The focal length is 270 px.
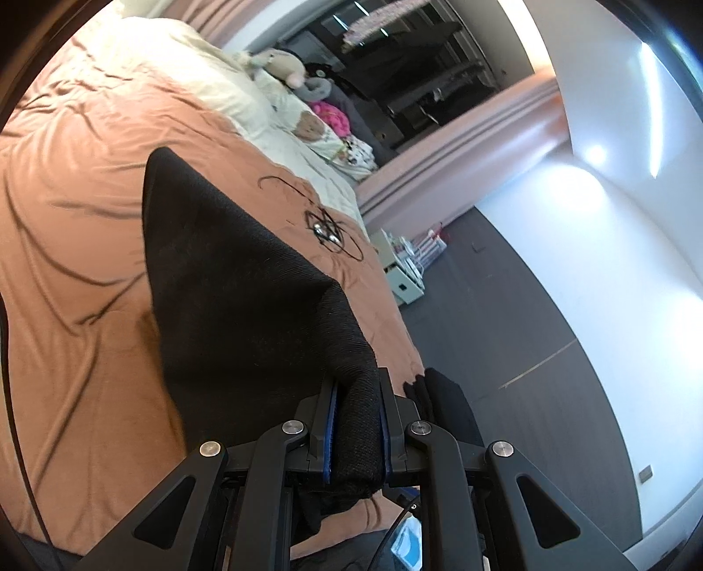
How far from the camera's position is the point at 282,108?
1175 millimetres

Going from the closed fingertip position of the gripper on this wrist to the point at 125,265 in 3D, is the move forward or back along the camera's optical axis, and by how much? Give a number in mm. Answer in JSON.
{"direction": "forward", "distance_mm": 120}

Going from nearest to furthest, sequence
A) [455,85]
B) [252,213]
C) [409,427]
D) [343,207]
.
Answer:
[409,427]
[252,213]
[343,207]
[455,85]

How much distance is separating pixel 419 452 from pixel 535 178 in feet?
7.792

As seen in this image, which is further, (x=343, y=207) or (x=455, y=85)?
(x=455, y=85)

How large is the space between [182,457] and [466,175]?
195.2 centimetres

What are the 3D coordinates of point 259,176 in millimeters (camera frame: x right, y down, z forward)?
(-257, -349, 655)

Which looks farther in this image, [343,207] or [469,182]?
[469,182]

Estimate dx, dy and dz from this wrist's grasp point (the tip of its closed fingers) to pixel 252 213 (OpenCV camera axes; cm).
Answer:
(-21.9, -23.2, 40.9)

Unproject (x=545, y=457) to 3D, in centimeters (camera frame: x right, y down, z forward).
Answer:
(103.5, 82.7, 99.9)

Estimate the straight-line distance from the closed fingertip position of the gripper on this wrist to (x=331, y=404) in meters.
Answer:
0.040

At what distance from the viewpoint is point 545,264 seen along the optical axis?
1.413m

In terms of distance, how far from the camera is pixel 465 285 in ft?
5.661

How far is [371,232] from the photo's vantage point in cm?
179.3

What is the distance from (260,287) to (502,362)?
1.600 m

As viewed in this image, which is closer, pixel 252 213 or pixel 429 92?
pixel 252 213

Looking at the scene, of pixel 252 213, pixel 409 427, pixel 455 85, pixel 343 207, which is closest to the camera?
pixel 409 427

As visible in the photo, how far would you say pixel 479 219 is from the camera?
1835mm

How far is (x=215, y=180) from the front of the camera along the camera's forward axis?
483 mm

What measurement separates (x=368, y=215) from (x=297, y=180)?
0.898 metres

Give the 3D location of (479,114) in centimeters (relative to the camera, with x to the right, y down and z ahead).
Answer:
(79.9, -119.5, 125.9)

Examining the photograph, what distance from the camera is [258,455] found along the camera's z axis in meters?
0.063

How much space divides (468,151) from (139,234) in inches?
69.86

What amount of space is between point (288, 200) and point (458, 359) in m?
1.350

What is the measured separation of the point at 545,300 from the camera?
52.90 inches

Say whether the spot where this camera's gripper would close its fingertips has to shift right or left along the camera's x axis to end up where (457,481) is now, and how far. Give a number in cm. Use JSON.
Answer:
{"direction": "right", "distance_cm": 2.6}

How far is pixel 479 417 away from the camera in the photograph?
133.7cm
